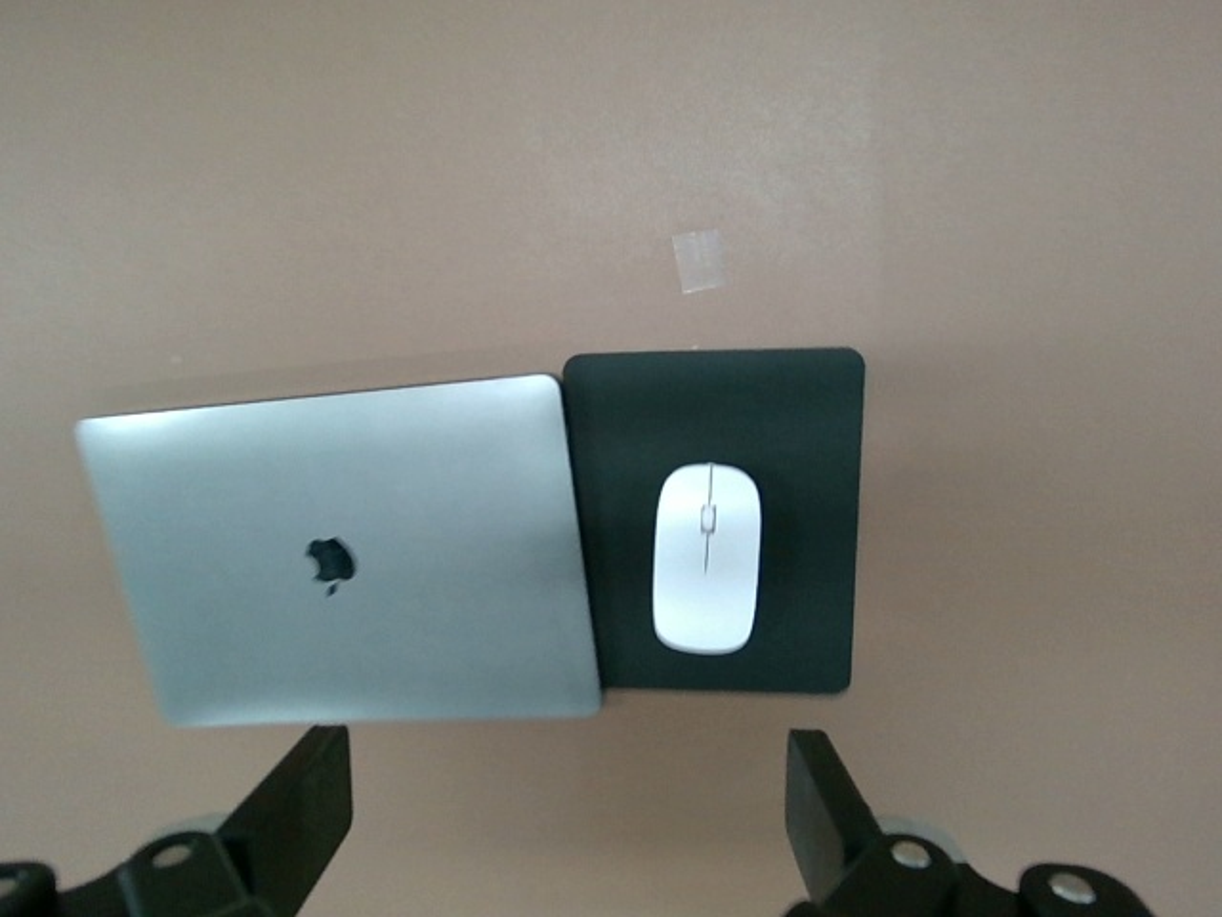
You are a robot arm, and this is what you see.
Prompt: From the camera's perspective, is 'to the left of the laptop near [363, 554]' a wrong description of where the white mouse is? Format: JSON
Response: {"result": "yes"}

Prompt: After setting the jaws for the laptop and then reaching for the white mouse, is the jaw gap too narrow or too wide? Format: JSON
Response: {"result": "too wide"}

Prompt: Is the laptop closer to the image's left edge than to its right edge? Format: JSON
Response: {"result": "yes"}

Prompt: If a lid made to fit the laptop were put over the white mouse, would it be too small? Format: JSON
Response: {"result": "no"}

